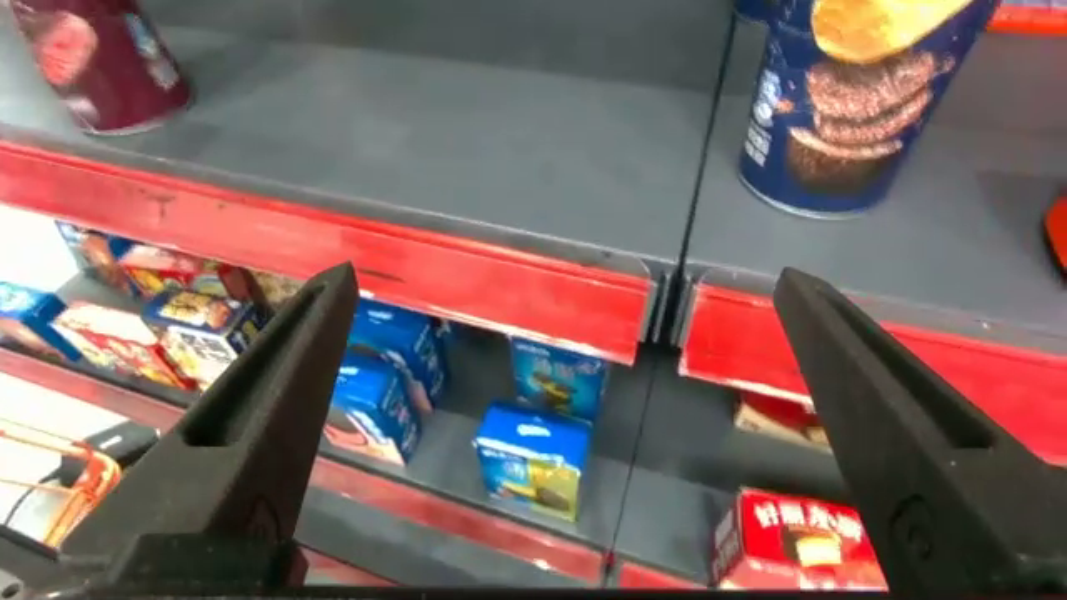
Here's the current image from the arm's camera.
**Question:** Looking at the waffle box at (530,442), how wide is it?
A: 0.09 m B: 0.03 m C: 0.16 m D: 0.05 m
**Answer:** A

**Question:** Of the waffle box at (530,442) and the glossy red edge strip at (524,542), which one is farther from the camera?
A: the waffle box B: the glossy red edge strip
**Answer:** B

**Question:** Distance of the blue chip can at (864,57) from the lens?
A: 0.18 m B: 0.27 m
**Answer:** A

